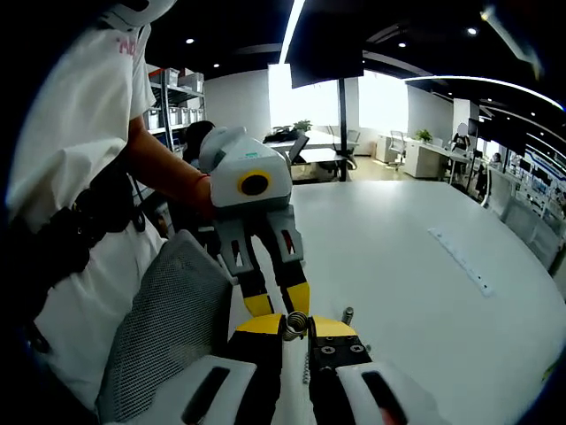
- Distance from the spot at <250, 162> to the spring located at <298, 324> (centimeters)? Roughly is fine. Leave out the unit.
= 12
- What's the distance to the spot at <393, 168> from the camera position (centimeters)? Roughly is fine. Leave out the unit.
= 372
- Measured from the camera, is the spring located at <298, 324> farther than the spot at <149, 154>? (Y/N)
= N
